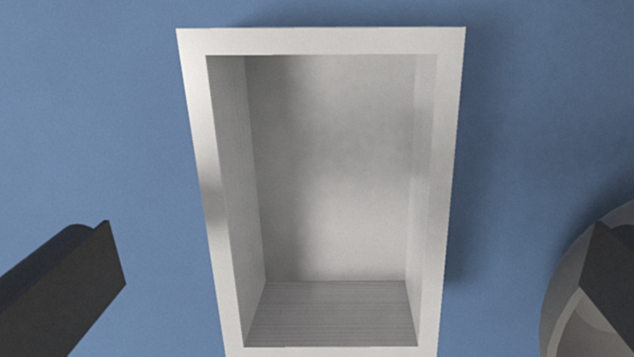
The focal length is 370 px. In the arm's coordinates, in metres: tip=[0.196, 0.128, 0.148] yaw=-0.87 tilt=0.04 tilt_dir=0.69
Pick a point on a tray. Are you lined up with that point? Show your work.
Tray: at (325, 183)
Spot straight below the gripper: (352, 168)
Error right in the image ≈ -0.010 m
Error up in the image ≈ -0.006 m
Image right, in the arm's axes = (cos(yaw), sin(yaw)) = (cos(-0.87), sin(-0.87)) = (0.645, -0.764)
Image up, in the arm's axes = (-sin(yaw), cos(yaw)) = (0.764, 0.645)
Move = error right × image right + error up × image up = -0.010 × (0.645, -0.764) + (-0.006) × (0.764, 0.645) = (-0.011, 0.004) m
Target = tip + move = (0.196, 0.128) + (-0.011, 0.004) = (0.185, 0.132) m
Length of the move = √((-0.011)² + 0.004²) = 0.012 m
Lined up (within 0.02 m)? 0.012 < 0.02, so yes
